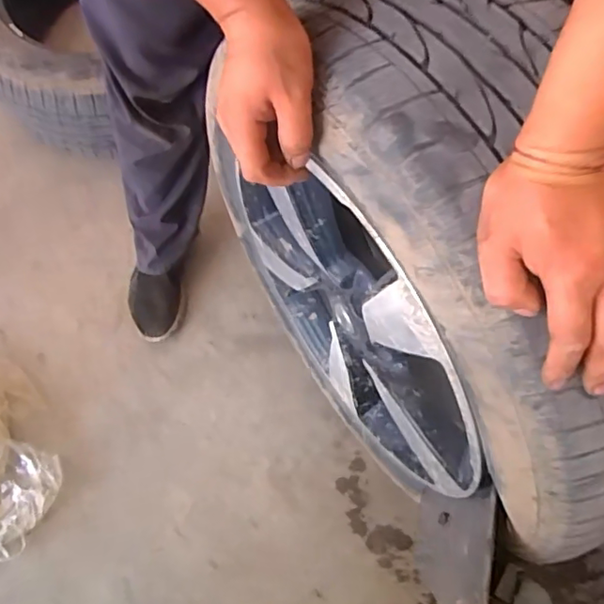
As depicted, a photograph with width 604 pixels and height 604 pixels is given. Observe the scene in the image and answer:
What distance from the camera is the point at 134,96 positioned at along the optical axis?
0.756 m

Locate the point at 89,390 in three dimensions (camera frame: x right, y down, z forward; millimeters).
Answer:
(-397, 167, 1016)

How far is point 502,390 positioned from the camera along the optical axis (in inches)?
16.10

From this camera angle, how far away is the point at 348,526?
0.917m

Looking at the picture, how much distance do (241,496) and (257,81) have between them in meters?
0.731

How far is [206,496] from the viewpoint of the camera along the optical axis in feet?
3.120

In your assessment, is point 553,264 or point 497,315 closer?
point 553,264

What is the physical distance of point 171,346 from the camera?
1059 mm

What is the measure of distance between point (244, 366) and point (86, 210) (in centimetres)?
48.2

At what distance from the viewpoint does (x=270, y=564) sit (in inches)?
35.29

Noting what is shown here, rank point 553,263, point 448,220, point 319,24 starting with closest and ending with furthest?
point 553,263
point 448,220
point 319,24

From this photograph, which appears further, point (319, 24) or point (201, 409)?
point (201, 409)

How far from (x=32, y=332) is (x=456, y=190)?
3.096 ft

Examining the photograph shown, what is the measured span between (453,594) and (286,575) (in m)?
0.335

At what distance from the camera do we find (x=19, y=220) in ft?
3.821

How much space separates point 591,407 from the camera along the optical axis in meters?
0.403

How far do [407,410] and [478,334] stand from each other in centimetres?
26.9

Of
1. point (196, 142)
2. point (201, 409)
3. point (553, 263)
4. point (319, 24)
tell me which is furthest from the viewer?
point (201, 409)

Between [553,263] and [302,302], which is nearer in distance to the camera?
[553,263]

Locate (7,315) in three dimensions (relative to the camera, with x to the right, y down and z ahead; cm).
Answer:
(-59.2, 2.9, 109.0)

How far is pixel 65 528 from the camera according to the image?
89.9 centimetres

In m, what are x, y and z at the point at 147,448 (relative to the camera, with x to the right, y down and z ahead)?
(-0.280, 0.267, 0.984)

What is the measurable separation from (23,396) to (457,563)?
793mm
